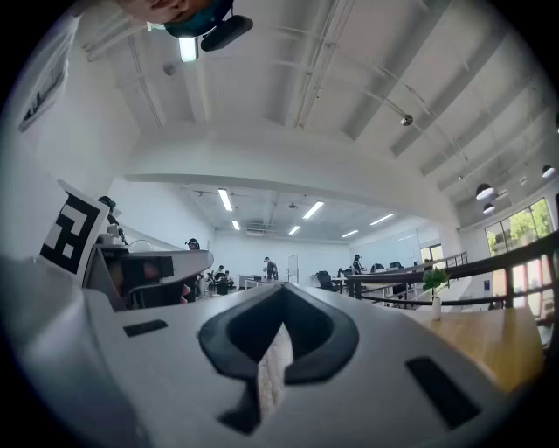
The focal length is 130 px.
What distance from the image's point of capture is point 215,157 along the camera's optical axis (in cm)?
157.1

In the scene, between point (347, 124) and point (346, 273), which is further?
point (346, 273)

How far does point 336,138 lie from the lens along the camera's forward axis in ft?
7.055

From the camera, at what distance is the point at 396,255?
4.123m

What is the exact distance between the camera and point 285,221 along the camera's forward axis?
592.5 centimetres

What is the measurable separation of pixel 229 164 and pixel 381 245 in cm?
616.7

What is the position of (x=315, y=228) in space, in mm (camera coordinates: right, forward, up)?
(1569, 5931, -351)

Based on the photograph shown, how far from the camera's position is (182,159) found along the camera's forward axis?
1.480m

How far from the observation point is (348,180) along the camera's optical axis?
1867mm

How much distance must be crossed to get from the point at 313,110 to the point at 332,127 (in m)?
0.650

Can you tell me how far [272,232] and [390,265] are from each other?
4.696 metres

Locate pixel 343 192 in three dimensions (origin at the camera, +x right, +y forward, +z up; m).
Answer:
(0.896, 1.779, 0.419)

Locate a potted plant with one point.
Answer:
(437, 309)

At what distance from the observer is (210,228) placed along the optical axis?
5537 millimetres

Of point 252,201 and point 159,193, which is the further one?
point 252,201

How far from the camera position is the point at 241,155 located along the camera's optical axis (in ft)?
5.392

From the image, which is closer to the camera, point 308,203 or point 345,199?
point 345,199

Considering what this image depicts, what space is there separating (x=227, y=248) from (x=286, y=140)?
16.929ft
